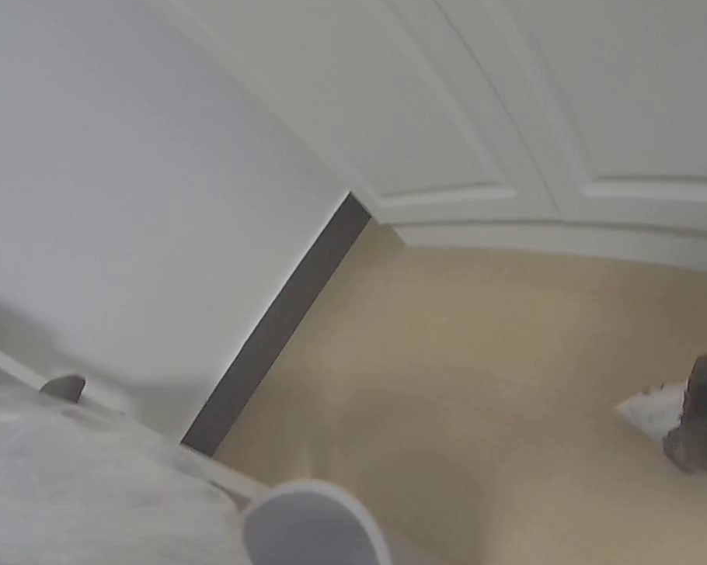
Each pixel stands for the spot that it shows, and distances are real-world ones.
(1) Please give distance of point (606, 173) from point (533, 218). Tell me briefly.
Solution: approx 5.9 inches
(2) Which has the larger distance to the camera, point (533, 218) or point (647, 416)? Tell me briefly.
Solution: Point (533, 218), by depth.
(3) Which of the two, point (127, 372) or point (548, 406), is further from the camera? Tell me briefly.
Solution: Point (127, 372), by depth.
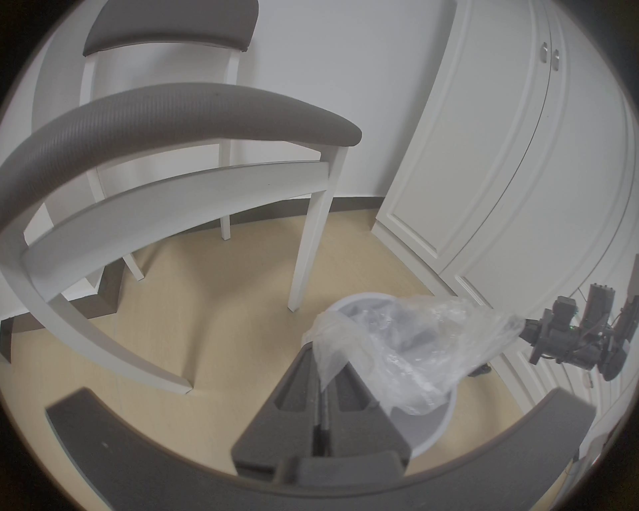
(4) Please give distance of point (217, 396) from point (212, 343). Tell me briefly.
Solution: approx 4.8 inches
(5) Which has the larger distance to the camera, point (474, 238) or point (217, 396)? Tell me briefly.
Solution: Point (474, 238), by depth.
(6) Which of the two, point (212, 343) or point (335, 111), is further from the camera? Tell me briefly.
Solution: Point (335, 111), by depth.
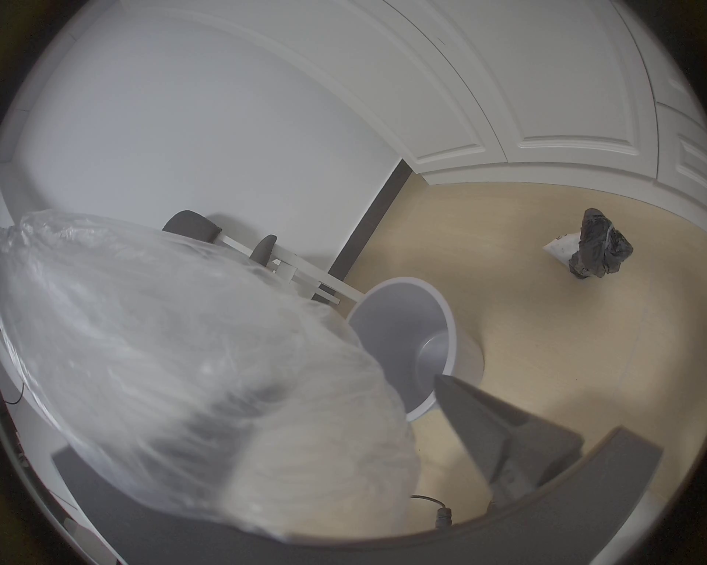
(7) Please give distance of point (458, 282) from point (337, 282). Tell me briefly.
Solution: approx 12.9 inches
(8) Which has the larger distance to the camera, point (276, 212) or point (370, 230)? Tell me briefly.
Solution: Point (370, 230), by depth.
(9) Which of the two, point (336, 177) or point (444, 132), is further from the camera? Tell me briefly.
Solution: Point (336, 177), by depth.
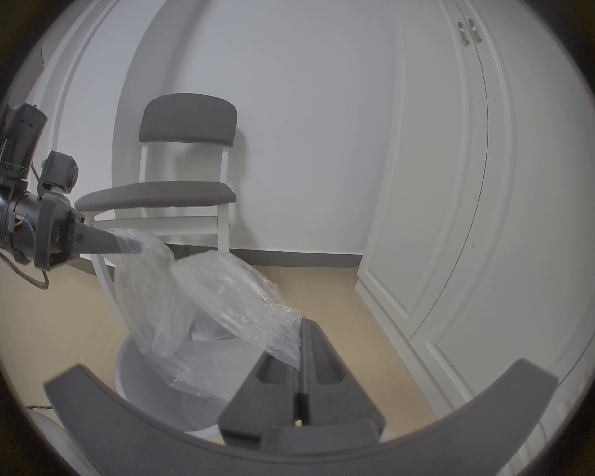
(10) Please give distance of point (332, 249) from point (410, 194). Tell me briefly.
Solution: approx 21.6 inches
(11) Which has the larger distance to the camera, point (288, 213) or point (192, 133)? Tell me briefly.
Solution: Point (288, 213), by depth.
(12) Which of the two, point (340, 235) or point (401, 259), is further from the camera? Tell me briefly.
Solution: Point (340, 235), by depth.
